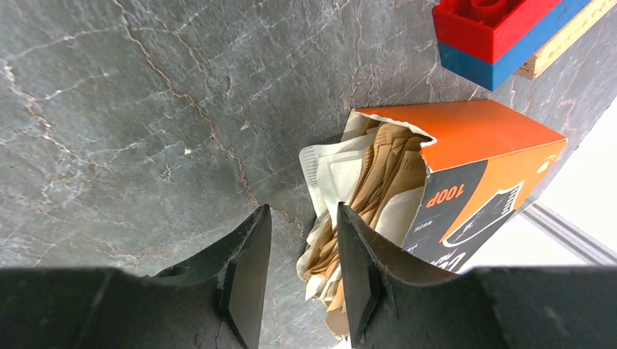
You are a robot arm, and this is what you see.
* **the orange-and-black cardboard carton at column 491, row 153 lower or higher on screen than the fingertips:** Higher.
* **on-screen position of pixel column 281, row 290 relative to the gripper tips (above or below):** Below.
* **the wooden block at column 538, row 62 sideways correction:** 147 millimeters to the right.
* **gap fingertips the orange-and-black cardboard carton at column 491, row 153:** 93 millimeters.
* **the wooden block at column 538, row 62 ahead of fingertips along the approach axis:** 97 millimeters.
